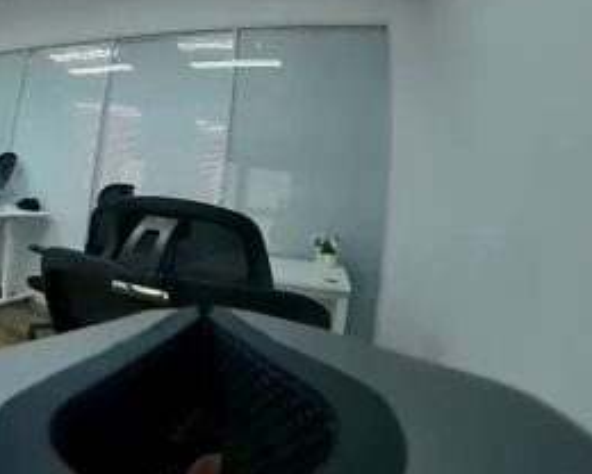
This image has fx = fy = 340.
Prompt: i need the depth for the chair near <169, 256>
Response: about 0.48 m

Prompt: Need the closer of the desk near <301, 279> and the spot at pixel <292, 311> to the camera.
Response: the spot at pixel <292, 311>

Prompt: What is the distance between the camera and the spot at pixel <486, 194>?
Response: about 1.39 m

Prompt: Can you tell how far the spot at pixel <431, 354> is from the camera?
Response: about 1.86 m

